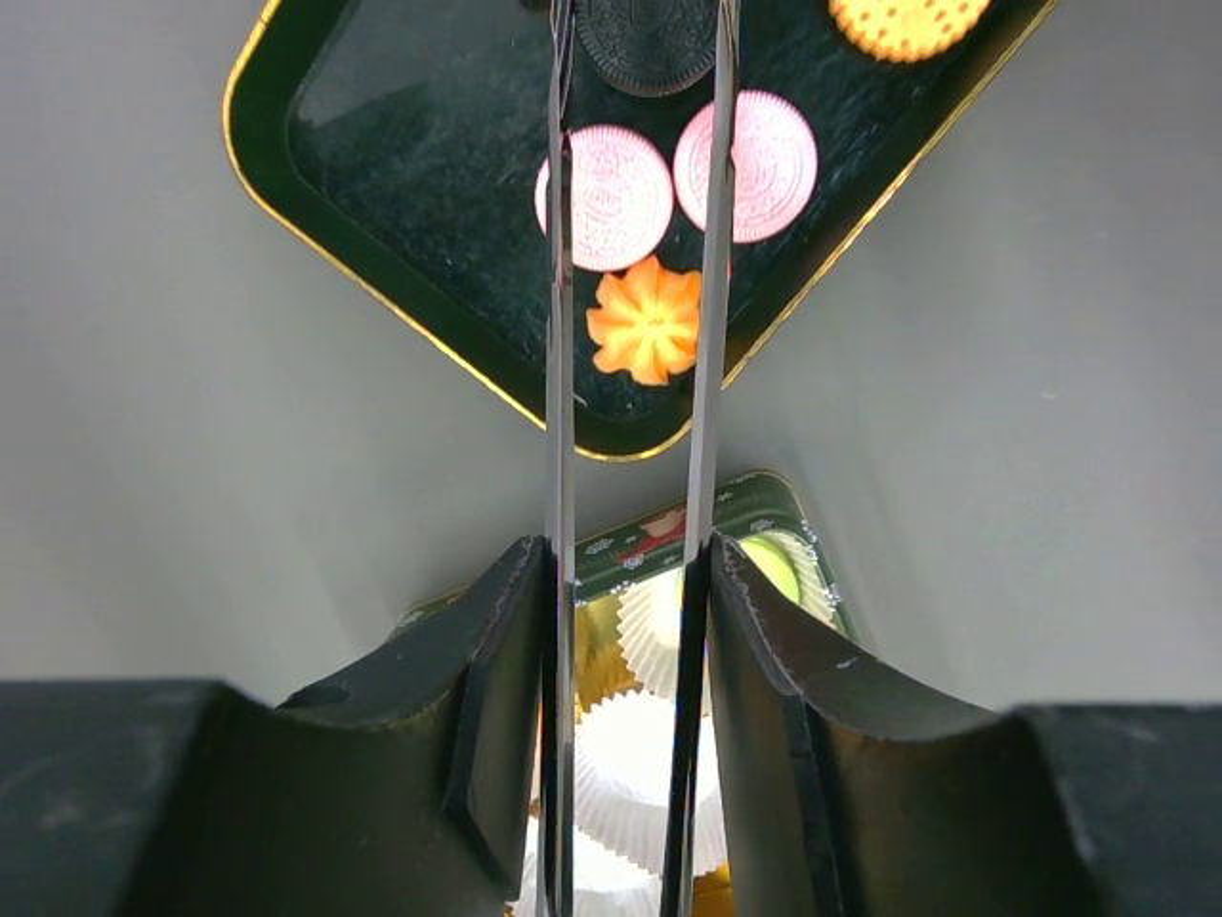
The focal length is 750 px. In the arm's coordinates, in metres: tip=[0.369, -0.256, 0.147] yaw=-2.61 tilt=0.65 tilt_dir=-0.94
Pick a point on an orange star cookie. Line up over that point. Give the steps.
Orange star cookie: at (642, 323)
Spot straight below the gripper: (651, 447)
Error right in the picture ≈ -0.004 m
Error up in the picture ≈ 0.041 m
Picture right, in the arm's axes = (cos(yaw), sin(yaw)) = (cos(-2.61), sin(-2.61)) = (-0.862, -0.507)
Picture up, in the arm's axes = (-sin(yaw), cos(yaw)) = (0.507, -0.862)
Move = error right * picture right + error up * picture up = -0.004 * (-0.862, -0.507) + 0.041 * (0.507, -0.862) = (0.024, -0.033) m
Target = tip + move = (0.369, -0.256) + (0.024, -0.033) = (0.393, -0.289) m
Length of the move = sqrt(0.024^2 + (-0.033)^2) = 0.041 m
Lined up to begin with (within 0.02 m)? 0.041 >= 0.02, so no
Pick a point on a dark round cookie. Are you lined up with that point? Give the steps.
Dark round cookie: at (652, 48)
Spot straight below the gripper: (651, 447)
Error right in the picture ≈ -0.001 m
Error up in the picture ≈ 0.123 m
Picture right, in the arm's axes = (cos(yaw), sin(yaw)) = (cos(-2.61), sin(-2.61)) = (-0.862, -0.507)
Picture up, in the arm's axes = (-sin(yaw), cos(yaw)) = (0.507, -0.862)
Move = error right * picture right + error up * picture up = -0.001 * (-0.862, -0.507) + 0.123 * (0.507, -0.862) = (0.063, -0.106) m
Target = tip + move = (0.369, -0.256) + (0.063, -0.106) = (0.432, -0.362) m
Length of the move = sqrt(0.063^2 + (-0.106)^2) = 0.123 m
Lined up (within 0.02 m)? 0.123 >= 0.02, so no
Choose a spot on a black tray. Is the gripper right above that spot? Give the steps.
Black tray: at (388, 119)
Spot straight below the gripper: (651, 447)
Error right in the picture ≈ -0.089 m
Error up in the picture ≈ 0.107 m
Picture right, in the arm's axes = (cos(yaw), sin(yaw)) = (cos(-2.61), sin(-2.61)) = (-0.862, -0.507)
Picture up, in the arm's axes = (-sin(yaw), cos(yaw)) = (0.507, -0.862)
Move = error right * picture right + error up * picture up = -0.089 * (-0.862, -0.507) + 0.107 * (0.507, -0.862) = (0.131, -0.047) m
Target = tip + move = (0.369, -0.256) + (0.131, -0.047) = (0.500, -0.303) m
Length of the move = sqrt(0.131^2 + (-0.047)^2) = 0.139 m
Lined up (within 0.02 m)? 0.139 >= 0.02, so no
